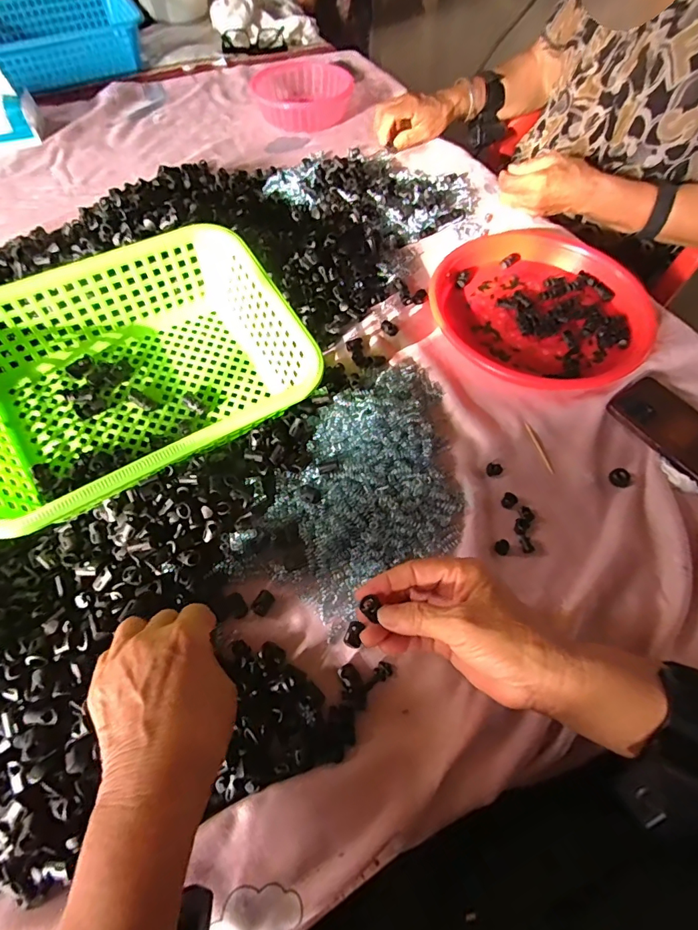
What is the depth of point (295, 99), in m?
0.781
